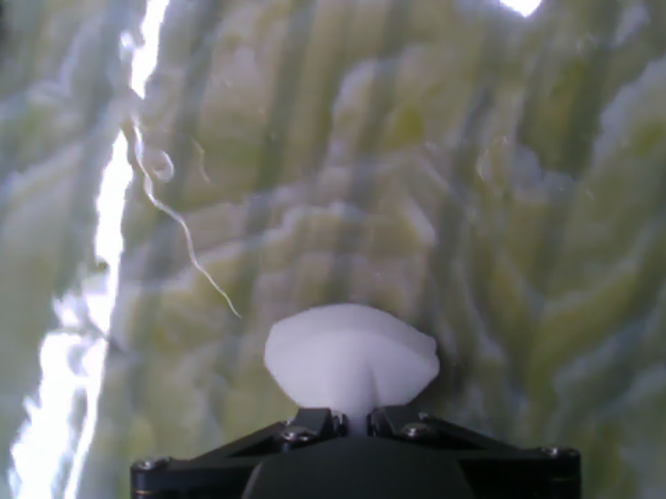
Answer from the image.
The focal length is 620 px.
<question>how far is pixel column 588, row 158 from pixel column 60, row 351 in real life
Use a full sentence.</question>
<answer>The vector from pixel column 60, row 351 to pixel column 588, row 158 has a length of 0.243 m.</answer>
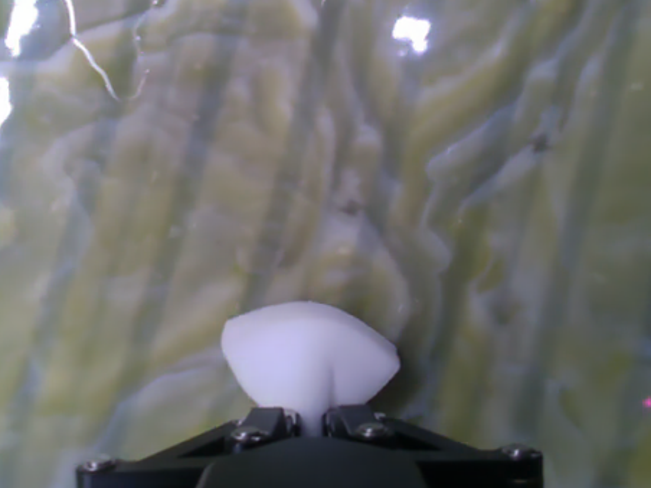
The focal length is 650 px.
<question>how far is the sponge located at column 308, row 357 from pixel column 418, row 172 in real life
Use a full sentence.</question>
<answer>The vector from pixel column 418, row 172 to the sponge located at column 308, row 357 has a length of 0.114 m.</answer>
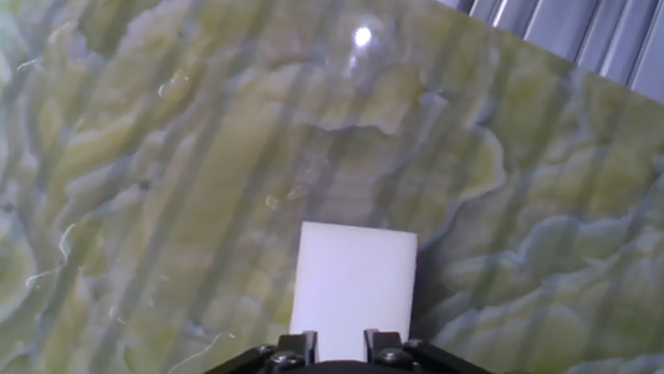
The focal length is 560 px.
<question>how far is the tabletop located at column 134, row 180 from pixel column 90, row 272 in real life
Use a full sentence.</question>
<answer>The vector from pixel column 90, row 272 to the tabletop located at column 134, row 180 has a length of 0.062 m.</answer>
